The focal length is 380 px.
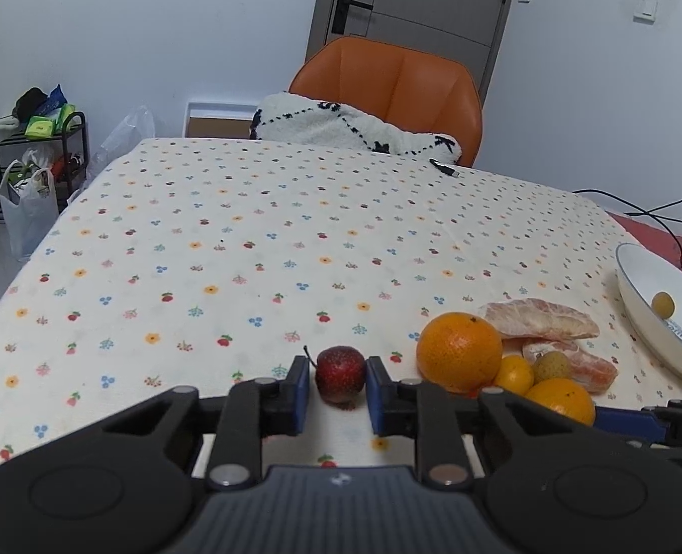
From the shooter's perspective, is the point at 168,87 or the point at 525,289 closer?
the point at 525,289

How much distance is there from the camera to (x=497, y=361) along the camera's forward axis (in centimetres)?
17.2

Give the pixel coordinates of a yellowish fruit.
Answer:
(663,302)

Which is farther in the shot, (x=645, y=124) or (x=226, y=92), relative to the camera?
(x=226, y=92)

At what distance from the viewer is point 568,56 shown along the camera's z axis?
106.0cm

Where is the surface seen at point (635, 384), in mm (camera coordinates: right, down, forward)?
(217, 80, 204)

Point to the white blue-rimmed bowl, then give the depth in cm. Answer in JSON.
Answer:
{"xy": [646, 322], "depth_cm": 23.0}

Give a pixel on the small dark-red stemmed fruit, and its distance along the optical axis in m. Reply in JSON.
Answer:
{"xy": [341, 374], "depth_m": 0.152}

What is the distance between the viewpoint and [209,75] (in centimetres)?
139.4

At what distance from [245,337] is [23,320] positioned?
0.445ft

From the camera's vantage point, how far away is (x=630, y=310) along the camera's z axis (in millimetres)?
254

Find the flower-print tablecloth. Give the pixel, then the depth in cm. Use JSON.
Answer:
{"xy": [254, 262], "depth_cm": 23.9}

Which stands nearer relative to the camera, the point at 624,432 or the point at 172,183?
the point at 624,432

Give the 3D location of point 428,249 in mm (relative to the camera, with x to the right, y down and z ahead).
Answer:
(71, -22, 298)

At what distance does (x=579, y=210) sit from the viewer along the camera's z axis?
0.498 m

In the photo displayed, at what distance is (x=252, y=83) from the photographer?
57.44 inches

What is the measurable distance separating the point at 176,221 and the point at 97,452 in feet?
0.765

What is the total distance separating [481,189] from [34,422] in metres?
0.497

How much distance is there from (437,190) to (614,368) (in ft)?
0.934

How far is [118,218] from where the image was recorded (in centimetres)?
25.2

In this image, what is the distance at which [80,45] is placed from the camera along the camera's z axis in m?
1.127
